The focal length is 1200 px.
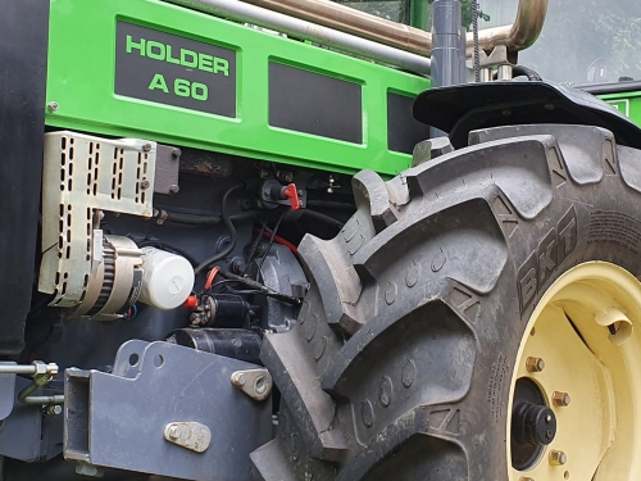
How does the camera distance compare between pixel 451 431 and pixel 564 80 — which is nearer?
pixel 451 431

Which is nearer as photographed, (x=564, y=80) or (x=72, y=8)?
(x=72, y=8)

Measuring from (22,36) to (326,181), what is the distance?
40.7 inches

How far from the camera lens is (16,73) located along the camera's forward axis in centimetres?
250

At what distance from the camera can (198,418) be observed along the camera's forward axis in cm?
265

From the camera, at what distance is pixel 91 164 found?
2.61m

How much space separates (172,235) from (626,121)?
4.08 ft

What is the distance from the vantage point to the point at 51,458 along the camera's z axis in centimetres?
274

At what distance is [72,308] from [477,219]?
35.4 inches

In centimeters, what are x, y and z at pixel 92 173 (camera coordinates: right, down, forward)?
(-49, -14, 261)

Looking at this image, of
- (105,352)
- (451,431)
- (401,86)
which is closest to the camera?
(451,431)

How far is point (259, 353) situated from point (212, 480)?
356mm

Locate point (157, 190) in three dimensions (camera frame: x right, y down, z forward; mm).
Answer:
(-372, -115, 2770)

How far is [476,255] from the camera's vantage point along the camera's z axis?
251 cm

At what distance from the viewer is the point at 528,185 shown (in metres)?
2.67

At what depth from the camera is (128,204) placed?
267 cm

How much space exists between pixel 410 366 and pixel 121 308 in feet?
2.21

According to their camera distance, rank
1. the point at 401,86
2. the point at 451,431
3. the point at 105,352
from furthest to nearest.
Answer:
the point at 401,86, the point at 105,352, the point at 451,431

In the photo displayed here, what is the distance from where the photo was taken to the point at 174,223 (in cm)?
293

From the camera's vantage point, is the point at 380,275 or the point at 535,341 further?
the point at 535,341

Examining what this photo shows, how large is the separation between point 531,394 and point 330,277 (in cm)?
71

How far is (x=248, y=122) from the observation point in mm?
2991

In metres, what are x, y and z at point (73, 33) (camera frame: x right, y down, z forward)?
(-0.54, -0.45, 2.64)
